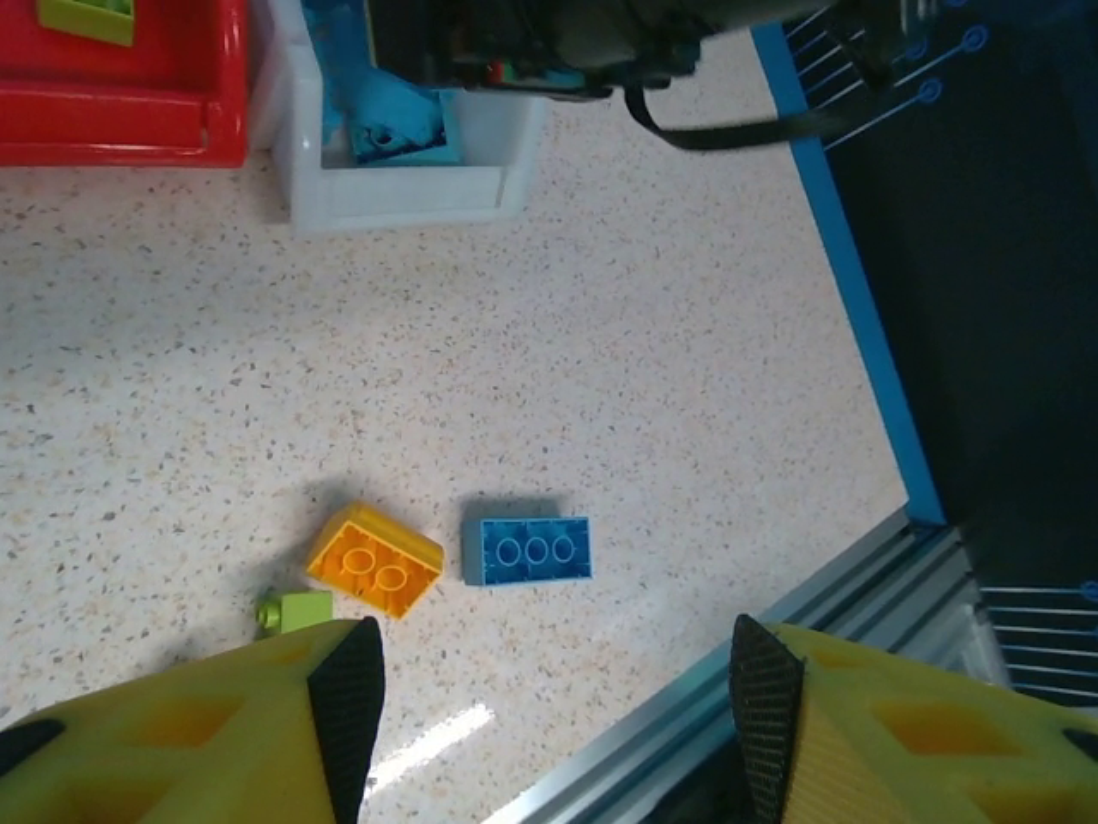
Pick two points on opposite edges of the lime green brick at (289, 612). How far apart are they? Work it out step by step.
Actual size ≈ 2.8 cm
Opposite edges: (257, 618), (332, 606)
Apparent size = √((332 − 257)² + (618 − 606)²) = 76 px
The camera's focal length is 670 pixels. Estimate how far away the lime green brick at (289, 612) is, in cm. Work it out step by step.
Depth = focal length × actual size / apparent size = 670 × 2.8 / 76 = 24.7 cm
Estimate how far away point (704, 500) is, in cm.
43.0
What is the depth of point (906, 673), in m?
0.07
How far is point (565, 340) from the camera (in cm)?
39.2
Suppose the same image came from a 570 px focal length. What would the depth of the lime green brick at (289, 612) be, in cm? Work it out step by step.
Depth = focal length × actual size / apparent size = 570 × 2.8 / 76 = 21.0 cm
